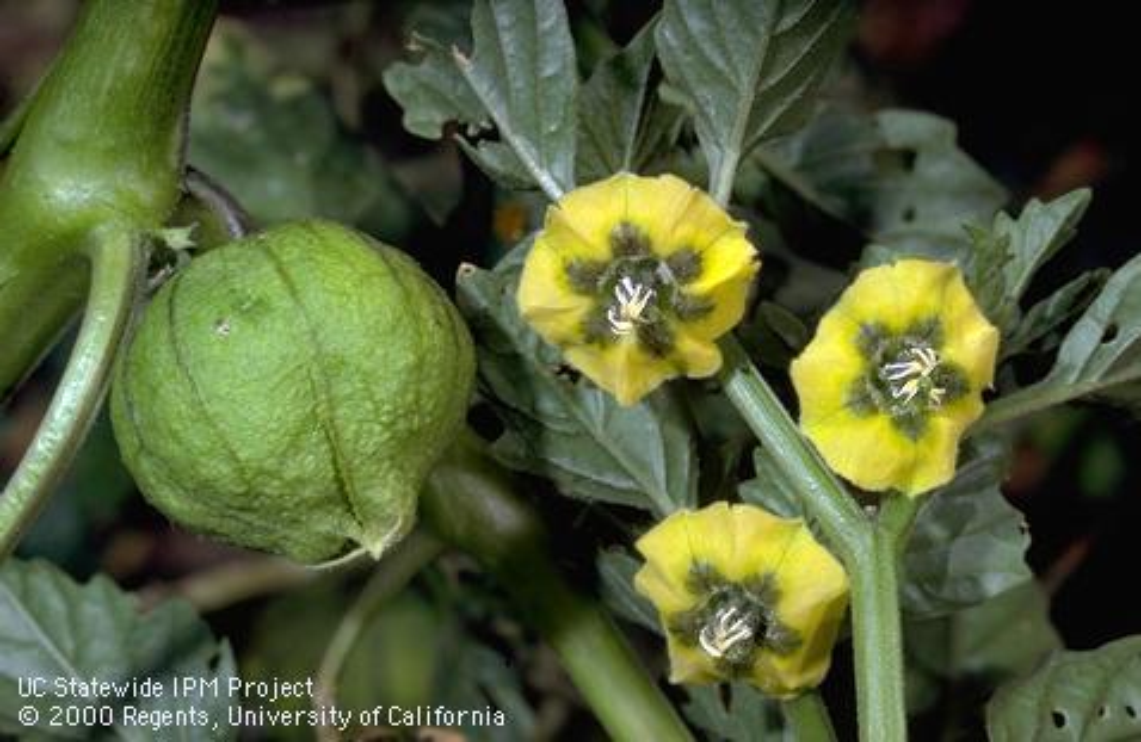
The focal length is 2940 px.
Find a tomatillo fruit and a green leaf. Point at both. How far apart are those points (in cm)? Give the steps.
Tomatillo fruit: at (294, 394), depth ≈ 25.6 cm
Green leaf: at (574, 411), depth ≈ 28.9 cm
Offset in the image plane ≈ 2.4 cm
Depth offset = 28.9 - 25.6 = 3.3 cm
Total distance = √(offset in the image plane² + depth offset²) = √(2.4² + 3.3²) = 4.1 cm
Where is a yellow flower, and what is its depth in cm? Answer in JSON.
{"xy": [638, 282], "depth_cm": 26.3}
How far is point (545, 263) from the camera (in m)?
0.263
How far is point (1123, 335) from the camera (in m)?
0.268
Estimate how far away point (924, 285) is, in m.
0.257
